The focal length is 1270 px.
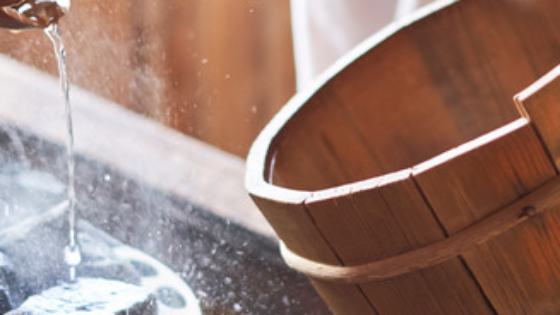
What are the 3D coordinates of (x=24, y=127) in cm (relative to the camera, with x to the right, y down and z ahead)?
(-23, -3, 118)

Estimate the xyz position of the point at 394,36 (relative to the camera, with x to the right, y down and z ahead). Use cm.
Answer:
(8, -9, 92)

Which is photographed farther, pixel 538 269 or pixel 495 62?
pixel 495 62

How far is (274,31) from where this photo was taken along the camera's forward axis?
235cm

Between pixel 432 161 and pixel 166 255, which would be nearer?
pixel 432 161

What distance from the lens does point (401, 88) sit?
36.7 inches

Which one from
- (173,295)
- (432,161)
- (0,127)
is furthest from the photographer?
(0,127)

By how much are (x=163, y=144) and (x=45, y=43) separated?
0.16 m

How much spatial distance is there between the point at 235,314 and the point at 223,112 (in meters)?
0.41

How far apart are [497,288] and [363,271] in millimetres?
77

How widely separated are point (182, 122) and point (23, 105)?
156 millimetres

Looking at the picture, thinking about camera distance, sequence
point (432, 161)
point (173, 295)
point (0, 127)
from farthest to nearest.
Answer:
point (0, 127) > point (173, 295) > point (432, 161)

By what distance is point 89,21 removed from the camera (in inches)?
45.6

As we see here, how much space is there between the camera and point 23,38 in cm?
115

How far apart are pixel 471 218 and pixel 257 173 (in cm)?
15

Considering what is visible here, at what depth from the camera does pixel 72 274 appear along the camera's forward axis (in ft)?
3.16

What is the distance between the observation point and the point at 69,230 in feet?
3.29

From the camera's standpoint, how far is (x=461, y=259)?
2.31 ft

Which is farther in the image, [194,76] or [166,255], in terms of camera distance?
[194,76]

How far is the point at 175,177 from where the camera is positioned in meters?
1.20

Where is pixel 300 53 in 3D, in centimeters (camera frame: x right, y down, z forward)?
(3, -13, 158)

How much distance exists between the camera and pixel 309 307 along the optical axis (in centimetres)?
105

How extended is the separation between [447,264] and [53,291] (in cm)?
31
